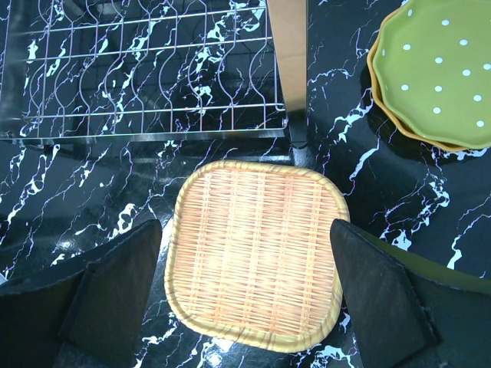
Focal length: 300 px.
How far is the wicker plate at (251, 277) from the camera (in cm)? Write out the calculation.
Actual size ~ 19.6 cm
Edges: (245, 342), (270, 165)
Apparent size = sqrt((270 - 245)**2 + (342 - 165)**2) = 179 px
Distance = focal length * actual size / apparent size = 300 * 19.6 / 179 = 32.8 cm
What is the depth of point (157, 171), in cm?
40.9
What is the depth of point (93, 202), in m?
0.422
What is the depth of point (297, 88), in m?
0.228
